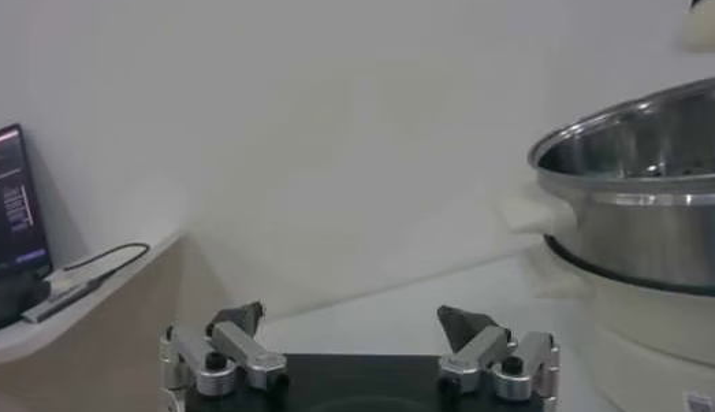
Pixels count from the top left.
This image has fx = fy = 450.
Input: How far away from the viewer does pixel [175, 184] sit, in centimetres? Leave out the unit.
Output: 71.1
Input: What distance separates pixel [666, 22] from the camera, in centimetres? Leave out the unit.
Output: 61.8
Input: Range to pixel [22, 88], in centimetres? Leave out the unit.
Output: 68.3
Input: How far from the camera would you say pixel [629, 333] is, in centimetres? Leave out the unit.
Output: 33.8
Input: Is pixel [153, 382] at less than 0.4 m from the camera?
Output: no
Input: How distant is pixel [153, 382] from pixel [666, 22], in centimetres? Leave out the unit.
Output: 99.6
